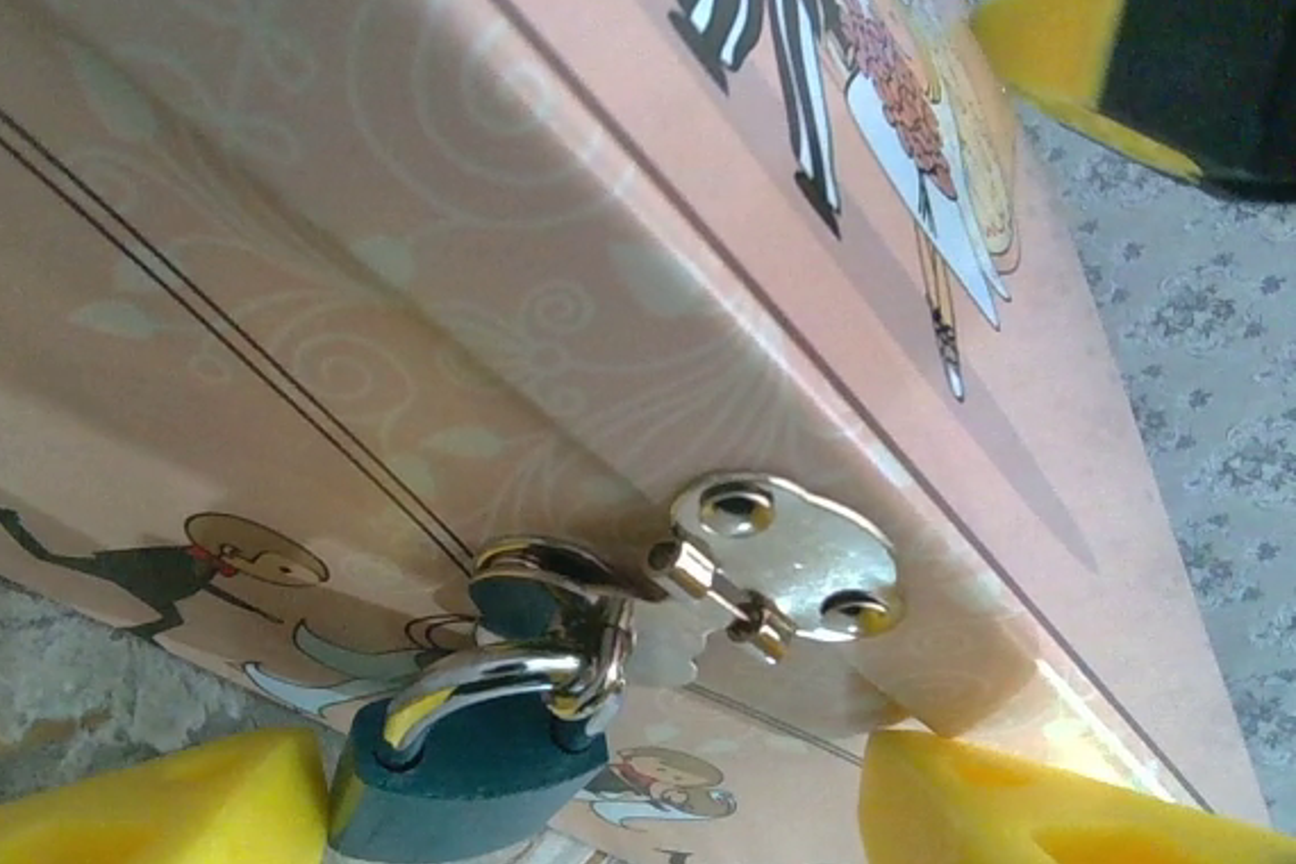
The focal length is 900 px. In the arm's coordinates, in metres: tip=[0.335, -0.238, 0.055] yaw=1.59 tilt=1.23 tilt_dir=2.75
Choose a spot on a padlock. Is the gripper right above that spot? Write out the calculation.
Padlock: at (460, 781)
Spot straight below the gripper: (592, 778)
Gap right in the image ≈ -0.017 m
Gap up in the image ≈ -0.003 m
Image right, in the arm's axes = (cos(yaw), sin(yaw)) = (cos(1.59), sin(1.59)) = (-0.019, 1.000)
Image up, in the arm's axes = (-sin(yaw), cos(yaw)) = (-1.000, -0.019)
Move = gap right × image right + gap up × image up = -0.017 × (-0.019, 1.000) + (-0.003) × (-1.000, -0.019) = (0.003, -0.017) m
New position = tip + move = (0.335, -0.238) + (0.003, -0.017) = (0.338, -0.255) m
Distance to move = √(0.003² + (-0.017)²) = 0.017 m
Lined up (within 0.02 m)? 0.017 < 0.02, so yes
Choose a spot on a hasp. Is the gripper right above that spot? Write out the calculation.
Hasp: at (783, 567)
Spot straight below the gripper: (592, 778)
Gap right in the image ≈ -0.016 m (measured in the arm's xy plane; from this camera angle, the point appears right of the landing spot)
Gap up in the image ≈ 0.007 m
Image right, in the arm's axes = (cos(yaw), sin(yaw)) = (cos(1.59), sin(1.59)) = (-0.019, 1.000)
Image up, in the arm's axes = (-sin(yaw), cos(yaw)) = (-1.000, -0.019)
Move = gap right × image right + gap up × image up = -0.016 × (-0.019, 1.000) + 0.007 × (-1.000, -0.019) = (-0.007, -0.016) m
New position = tip + move = (0.335, -0.238) + (-0.007, -0.016) = (0.328, -0.254) m
Distance to move = √((-0.007)² + (-0.016)²) = 0.017 m
Lined up (within 0.02 m)? 0.017 < 0.02, so yes
